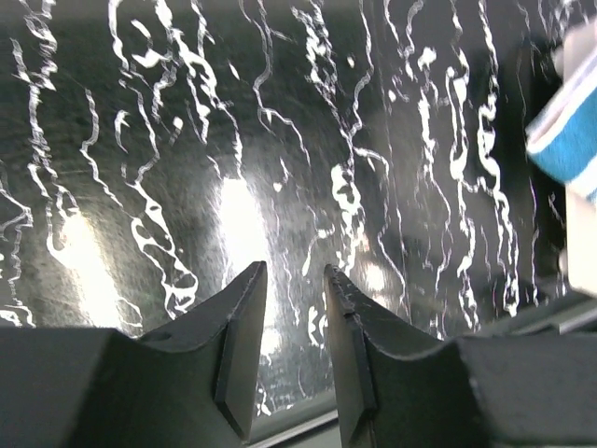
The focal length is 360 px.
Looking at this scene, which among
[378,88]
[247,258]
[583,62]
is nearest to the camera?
[247,258]

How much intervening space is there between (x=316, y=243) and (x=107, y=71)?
8.05 inches

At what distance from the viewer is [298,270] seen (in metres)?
0.317

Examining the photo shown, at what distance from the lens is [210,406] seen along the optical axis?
6.2 centimetres

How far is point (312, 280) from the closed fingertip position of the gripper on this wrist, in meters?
0.176

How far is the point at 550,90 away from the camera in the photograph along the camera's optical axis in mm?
398

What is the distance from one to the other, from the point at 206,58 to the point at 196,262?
0.156 metres

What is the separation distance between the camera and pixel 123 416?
0.118 ft

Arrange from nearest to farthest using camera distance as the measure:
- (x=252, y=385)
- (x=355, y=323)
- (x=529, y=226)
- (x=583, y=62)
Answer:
(x=355, y=323)
(x=252, y=385)
(x=583, y=62)
(x=529, y=226)

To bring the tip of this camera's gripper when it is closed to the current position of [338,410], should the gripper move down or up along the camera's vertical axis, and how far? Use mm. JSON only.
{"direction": "down", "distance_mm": 26}

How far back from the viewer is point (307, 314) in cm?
32.4

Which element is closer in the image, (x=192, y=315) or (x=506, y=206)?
(x=192, y=315)

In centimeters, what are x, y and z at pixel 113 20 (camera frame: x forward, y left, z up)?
(24.8, 12.9, 14.3)

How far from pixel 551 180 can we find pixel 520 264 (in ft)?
0.339

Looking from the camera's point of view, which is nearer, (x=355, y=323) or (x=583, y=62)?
(x=355, y=323)

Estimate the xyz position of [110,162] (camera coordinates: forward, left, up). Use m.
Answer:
(0.257, 0.135, 0.046)

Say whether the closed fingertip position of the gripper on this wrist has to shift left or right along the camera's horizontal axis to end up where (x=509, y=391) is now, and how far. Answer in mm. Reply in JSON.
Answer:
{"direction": "right", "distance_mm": 20}

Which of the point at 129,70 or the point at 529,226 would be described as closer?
the point at 129,70

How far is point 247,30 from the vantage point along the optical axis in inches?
11.02

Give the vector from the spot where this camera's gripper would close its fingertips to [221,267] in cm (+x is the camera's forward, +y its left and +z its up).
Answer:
(14.4, 6.1, -1.3)

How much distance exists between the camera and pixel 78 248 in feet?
0.840

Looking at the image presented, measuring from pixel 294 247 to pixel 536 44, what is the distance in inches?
13.44

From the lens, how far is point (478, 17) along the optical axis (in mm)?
354

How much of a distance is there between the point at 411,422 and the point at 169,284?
263mm

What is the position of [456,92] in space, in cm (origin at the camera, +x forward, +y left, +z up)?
(35.4, -15.4, 13.2)

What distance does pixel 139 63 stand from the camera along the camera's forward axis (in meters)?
0.257

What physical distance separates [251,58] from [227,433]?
271 millimetres
